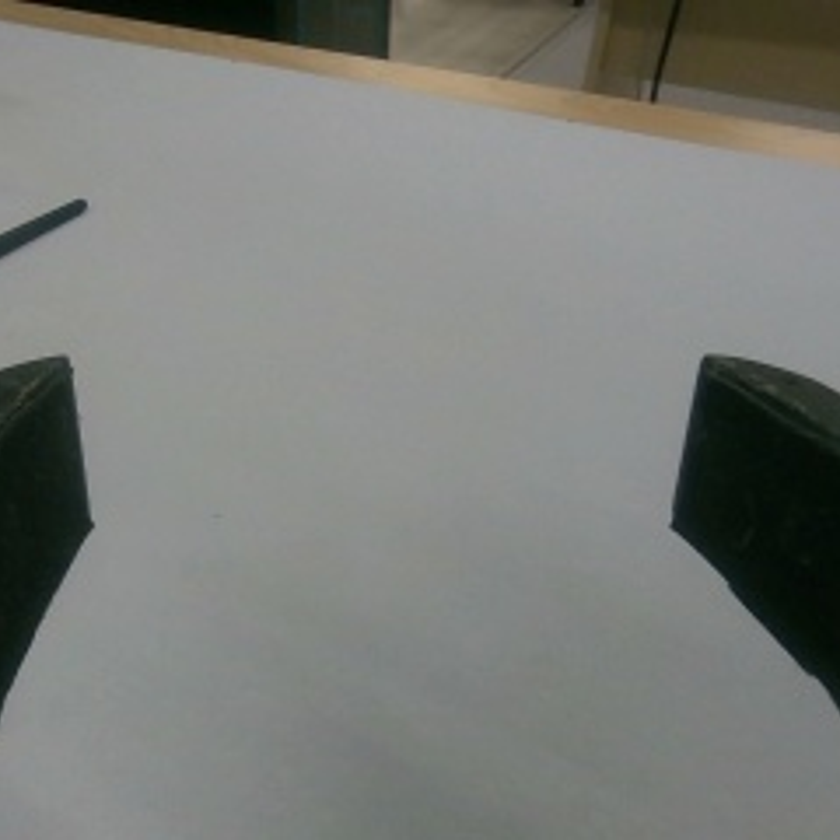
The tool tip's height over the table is 2.7 in.
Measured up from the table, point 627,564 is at 0.0 in.
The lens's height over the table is 5.9 in.
